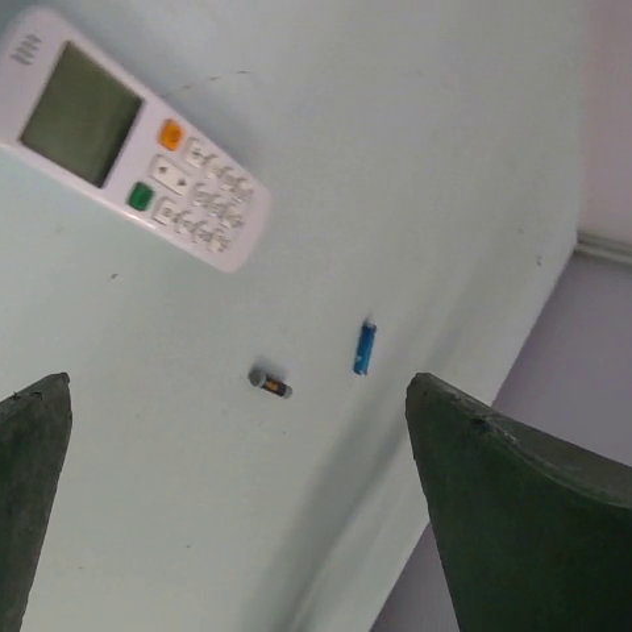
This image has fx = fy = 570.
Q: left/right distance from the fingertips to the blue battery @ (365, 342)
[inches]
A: right: 3.8 in
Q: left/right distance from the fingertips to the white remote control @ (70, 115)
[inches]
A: left: 2.2 in
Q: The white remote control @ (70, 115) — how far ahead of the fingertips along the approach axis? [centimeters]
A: 9.1 cm
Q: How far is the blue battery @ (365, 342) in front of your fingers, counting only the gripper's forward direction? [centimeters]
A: 19.0 cm
